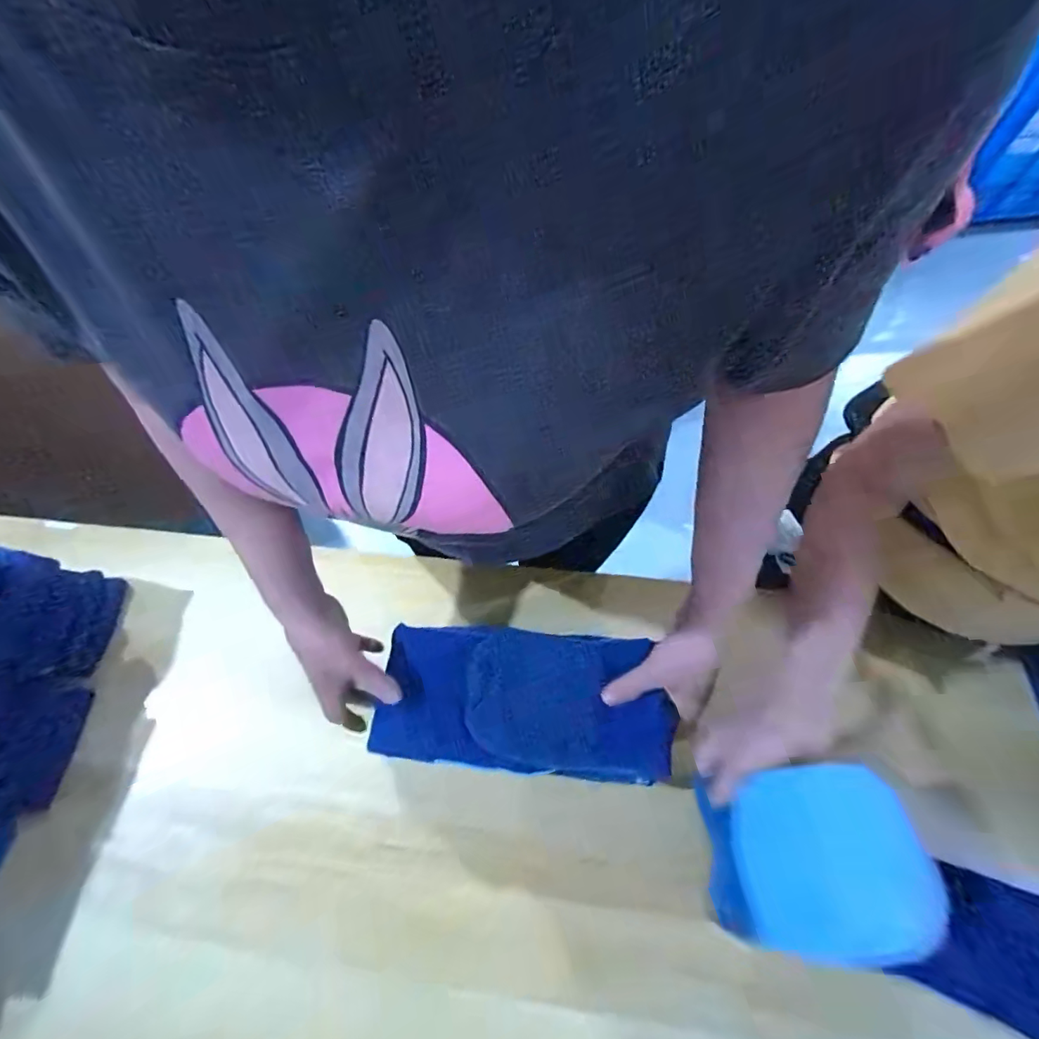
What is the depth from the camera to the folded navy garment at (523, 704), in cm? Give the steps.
Opposite edges: (379, 706), (676, 732)
True span across the view ~ 29.2 cm
Span in pixels = sqrt((676 - 379)**2 + (732 - 706)**2) = 298 px
Focal length ~ 480 px
Distance = focal length * true span / span in pixels = 480 * 29.2 / 298 = 47.0 cm
